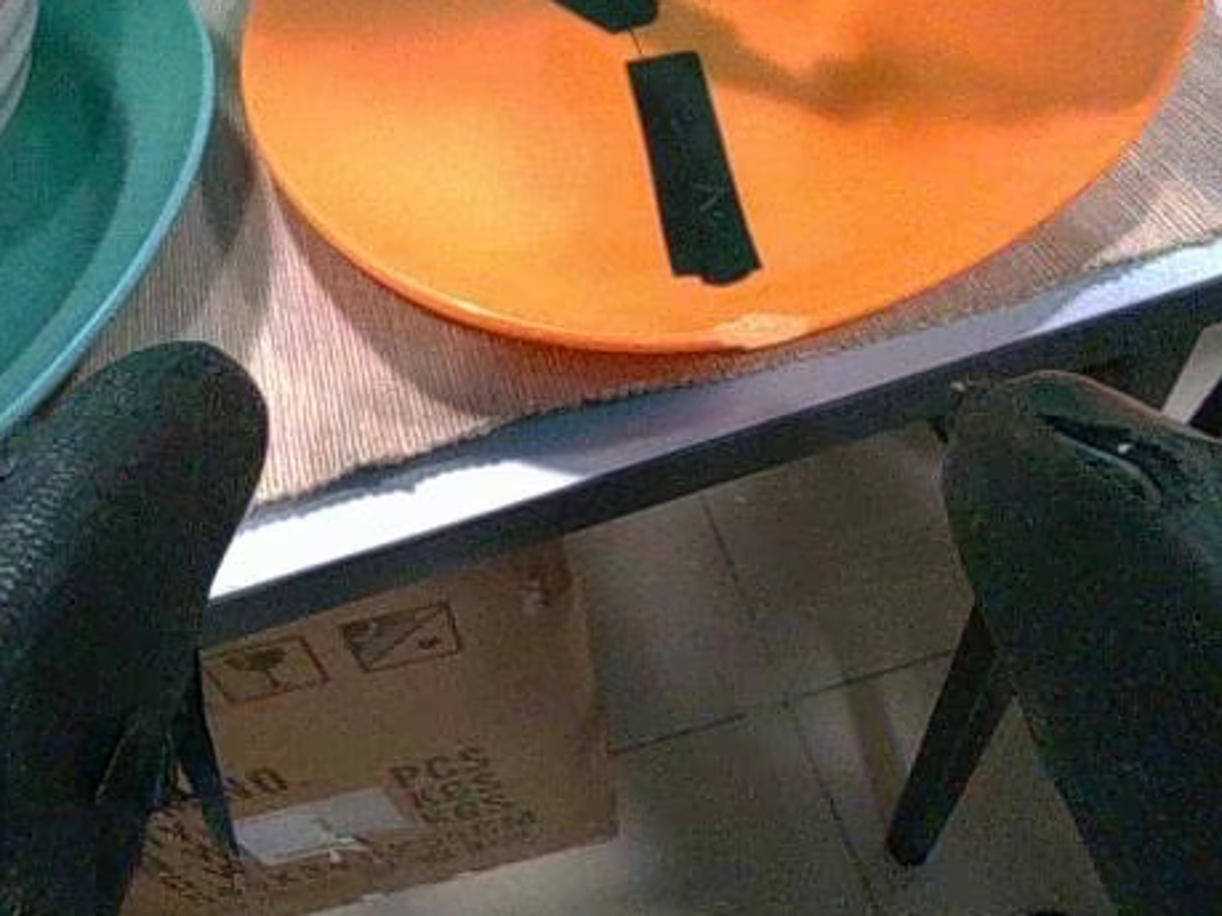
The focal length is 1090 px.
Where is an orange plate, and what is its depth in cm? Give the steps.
Pixel: (970, 9)
Edge pixels: (243, 82), (1177, 71)
Apparent size = √((1177 - 243)² + (82 - 71)²) = 934 px
True size ≈ 20.0 cm
Depth = focal length · true size / apparent size = 1090 · 20.0 / 934 = 23.3 cm
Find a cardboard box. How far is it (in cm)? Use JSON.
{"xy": [408, 736], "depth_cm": 60.3}
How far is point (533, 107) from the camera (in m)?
0.254
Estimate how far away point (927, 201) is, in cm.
21.4
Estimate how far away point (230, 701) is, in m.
0.513
